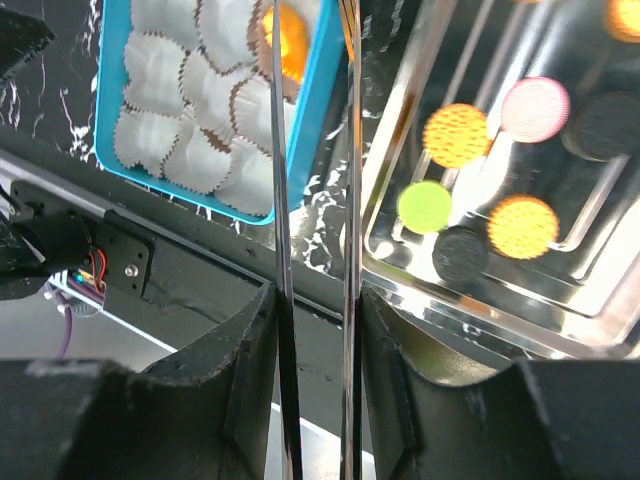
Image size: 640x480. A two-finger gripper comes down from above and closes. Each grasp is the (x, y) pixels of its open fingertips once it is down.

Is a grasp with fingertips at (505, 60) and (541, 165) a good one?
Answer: Yes

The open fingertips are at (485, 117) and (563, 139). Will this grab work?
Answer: No

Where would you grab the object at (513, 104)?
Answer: [[516, 65], [544, 154]]

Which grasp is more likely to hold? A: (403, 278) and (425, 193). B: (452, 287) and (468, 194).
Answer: B

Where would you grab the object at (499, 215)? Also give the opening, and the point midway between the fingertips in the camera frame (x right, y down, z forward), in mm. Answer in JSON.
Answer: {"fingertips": [[455, 292], [474, 215]], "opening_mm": 68, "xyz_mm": [117, 9, 325]}

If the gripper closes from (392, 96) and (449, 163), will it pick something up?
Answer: No

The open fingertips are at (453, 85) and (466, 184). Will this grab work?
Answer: Yes

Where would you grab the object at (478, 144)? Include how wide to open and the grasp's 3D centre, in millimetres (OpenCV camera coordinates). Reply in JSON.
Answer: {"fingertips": [[427, 103], [486, 170]], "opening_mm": 70, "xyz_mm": [104, -84, 305]}

